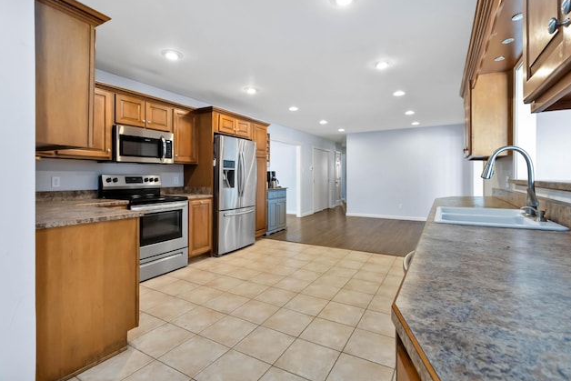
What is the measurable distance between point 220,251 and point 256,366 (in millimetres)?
2346

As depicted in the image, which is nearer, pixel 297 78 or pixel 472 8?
pixel 472 8

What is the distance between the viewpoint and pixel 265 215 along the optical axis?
504cm

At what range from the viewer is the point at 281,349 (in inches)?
70.8

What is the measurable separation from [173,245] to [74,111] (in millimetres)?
2000

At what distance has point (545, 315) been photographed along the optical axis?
507 millimetres

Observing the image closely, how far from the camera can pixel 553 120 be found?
6.03ft

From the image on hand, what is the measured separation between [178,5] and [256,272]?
2.66m

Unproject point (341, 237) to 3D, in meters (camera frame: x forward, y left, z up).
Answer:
(4.98, -1.01, -0.86)

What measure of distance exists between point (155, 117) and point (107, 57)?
78cm

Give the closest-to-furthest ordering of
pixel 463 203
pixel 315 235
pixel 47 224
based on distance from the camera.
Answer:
pixel 47 224
pixel 463 203
pixel 315 235

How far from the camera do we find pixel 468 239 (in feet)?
3.69

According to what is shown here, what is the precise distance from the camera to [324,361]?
5.51 feet

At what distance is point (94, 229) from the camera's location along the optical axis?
5.29 feet

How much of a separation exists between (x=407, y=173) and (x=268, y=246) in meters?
4.43

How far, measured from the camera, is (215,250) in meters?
3.87

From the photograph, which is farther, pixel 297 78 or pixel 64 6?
pixel 297 78

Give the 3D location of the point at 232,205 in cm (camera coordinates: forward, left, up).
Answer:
(399, 77, -22)

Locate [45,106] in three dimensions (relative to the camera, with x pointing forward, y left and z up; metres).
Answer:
(1.49, 1.31, 0.45)

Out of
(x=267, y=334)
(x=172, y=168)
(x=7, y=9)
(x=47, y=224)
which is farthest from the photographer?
(x=172, y=168)

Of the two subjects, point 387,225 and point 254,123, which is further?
point 387,225

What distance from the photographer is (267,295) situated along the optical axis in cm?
260

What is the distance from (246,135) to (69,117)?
292 cm
